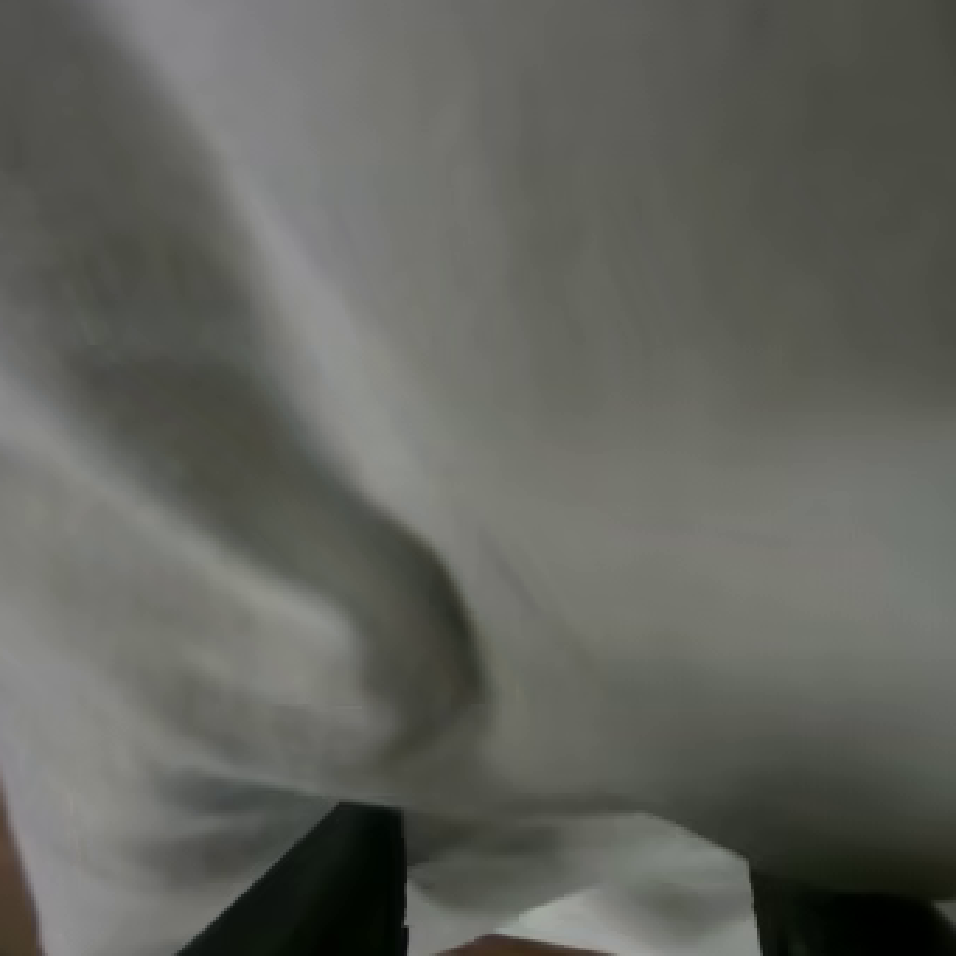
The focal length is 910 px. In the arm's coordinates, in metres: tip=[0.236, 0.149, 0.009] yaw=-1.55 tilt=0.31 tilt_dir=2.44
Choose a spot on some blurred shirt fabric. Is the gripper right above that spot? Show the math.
Blurred shirt fabric: at (693, 410)
Where the gripper would land: (606, 788)
Gap right in the image ≈ 0.005 m
Gap up in the image ≈ 0.042 m
Image right, in the arm's axes = (cos(yaw), sin(yaw)) = (cos(-1.55), sin(-1.55)) = (0.021, -1.000)
Image up, in the arm's axes = (-sin(yaw), cos(yaw)) = (1.000, 0.021)
Move = gap right × image right + gap up × image up = 0.005 × (0.021, -1.000) + 0.042 × (1.000, 0.021) = (0.042, -0.004) m
New position = tip + move = (0.236, 0.149) + (0.042, -0.004) = (0.278, 0.145) m
Length of the move = √(0.042² + (-0.004)²) = 0.042 m
Lined up (within 0.02 m)? 0.042 ≥ 0.02, so no
